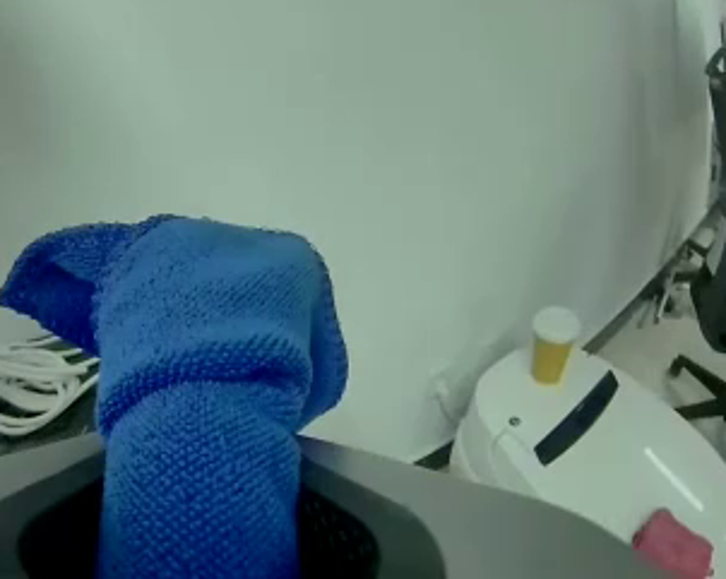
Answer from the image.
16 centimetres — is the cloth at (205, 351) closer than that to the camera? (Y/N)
Y

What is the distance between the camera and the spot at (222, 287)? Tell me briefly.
Around 7.9 centimetres.

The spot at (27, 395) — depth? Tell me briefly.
Around 31.3 centimetres.

